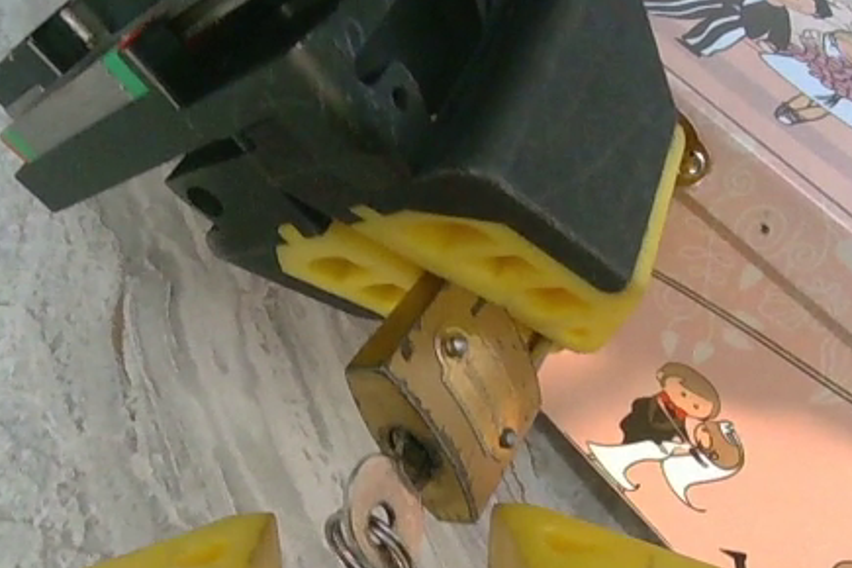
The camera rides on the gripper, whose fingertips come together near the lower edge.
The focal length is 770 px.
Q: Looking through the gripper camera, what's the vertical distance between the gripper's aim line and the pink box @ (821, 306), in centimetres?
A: up by 0.4cm
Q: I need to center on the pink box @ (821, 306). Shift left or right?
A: right
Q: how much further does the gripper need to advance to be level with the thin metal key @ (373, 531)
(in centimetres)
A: 1.3cm
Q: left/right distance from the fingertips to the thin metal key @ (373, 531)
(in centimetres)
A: left by 0.2cm
